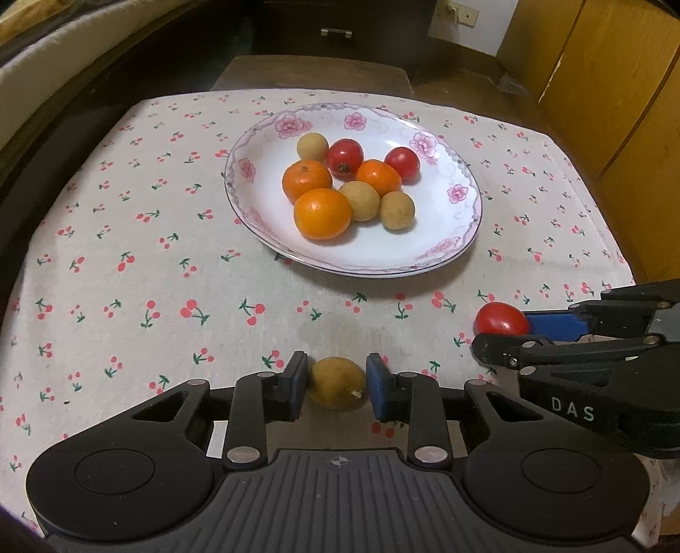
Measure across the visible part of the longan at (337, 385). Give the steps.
True span: about 2.7 cm
Endpoints: (334, 411), (341, 357)
Span in pixels = sqrt((341 - 334)^2 + (411 - 357)^2) = 54 px
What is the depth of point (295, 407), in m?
0.107
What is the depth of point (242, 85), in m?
0.344
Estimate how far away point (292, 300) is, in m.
0.193
